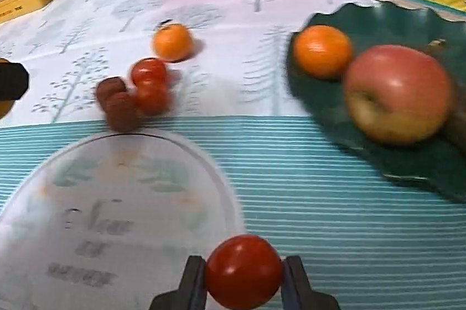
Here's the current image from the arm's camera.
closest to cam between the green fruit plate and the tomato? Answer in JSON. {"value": "tomato"}
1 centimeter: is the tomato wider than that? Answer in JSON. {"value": true}
